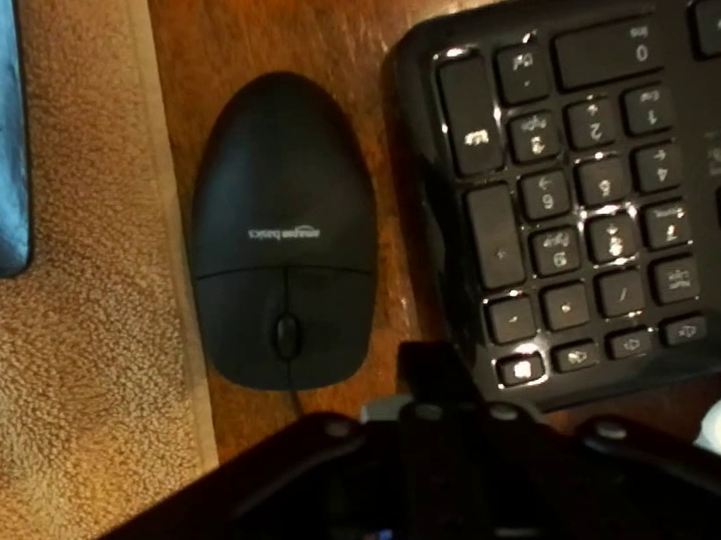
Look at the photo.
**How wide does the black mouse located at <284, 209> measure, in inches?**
2.3

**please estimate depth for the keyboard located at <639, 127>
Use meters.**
0.209

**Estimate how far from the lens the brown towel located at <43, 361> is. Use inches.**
9.1

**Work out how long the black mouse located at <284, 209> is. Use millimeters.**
105

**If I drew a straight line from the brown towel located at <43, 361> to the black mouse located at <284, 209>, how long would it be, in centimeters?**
10.4

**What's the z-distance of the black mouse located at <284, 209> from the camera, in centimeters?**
20.0

